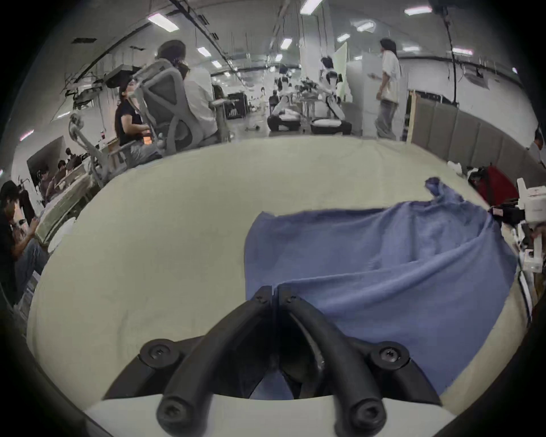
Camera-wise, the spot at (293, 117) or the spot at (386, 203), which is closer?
the spot at (386, 203)

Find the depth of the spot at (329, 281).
162 mm

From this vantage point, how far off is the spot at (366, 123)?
2346 mm

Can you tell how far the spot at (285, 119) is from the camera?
3036 mm

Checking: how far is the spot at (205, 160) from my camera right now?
551 mm

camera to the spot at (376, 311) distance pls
133 mm

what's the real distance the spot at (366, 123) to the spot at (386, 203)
3076 mm

